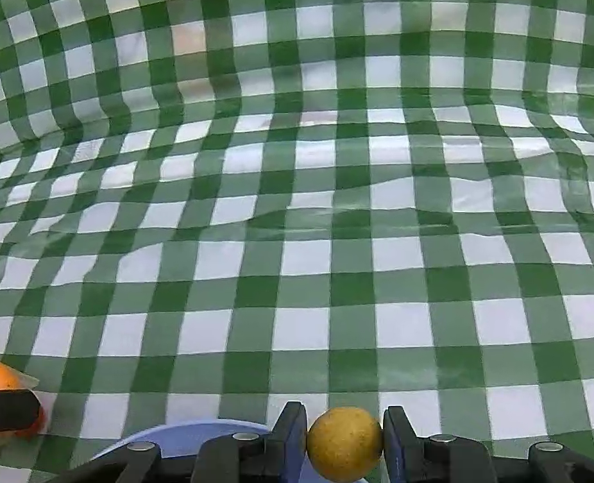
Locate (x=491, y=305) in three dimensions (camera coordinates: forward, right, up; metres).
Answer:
(0.279, 0.120, -0.038)

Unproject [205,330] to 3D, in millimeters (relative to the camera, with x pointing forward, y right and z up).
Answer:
(295, -58, -55)

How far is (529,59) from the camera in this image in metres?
0.408

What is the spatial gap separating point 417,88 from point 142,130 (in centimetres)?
28.2

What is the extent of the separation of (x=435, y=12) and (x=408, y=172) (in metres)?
0.167

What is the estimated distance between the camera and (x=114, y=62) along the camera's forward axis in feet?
1.472

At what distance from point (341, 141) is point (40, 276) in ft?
0.906

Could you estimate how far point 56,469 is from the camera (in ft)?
0.794

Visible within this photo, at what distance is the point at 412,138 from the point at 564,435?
10.61 inches

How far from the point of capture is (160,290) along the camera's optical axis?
32.5 cm

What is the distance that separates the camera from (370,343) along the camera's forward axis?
273mm

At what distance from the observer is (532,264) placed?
0.970ft

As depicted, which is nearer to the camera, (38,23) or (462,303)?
(462,303)

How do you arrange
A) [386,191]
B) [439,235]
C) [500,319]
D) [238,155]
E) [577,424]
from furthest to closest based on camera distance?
1. [238,155]
2. [386,191]
3. [439,235]
4. [500,319]
5. [577,424]

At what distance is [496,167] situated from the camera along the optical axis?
1.190 feet

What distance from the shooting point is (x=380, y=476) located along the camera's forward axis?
0.214 metres

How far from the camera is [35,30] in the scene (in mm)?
423

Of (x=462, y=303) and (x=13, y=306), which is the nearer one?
(x=462, y=303)

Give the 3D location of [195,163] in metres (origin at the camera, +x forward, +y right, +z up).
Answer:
(0.418, -0.090, 0.070)

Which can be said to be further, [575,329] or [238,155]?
[238,155]

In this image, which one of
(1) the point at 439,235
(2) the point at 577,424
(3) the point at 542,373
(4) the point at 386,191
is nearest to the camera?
(2) the point at 577,424

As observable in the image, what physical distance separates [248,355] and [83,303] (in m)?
0.141

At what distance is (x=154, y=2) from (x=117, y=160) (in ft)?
0.527
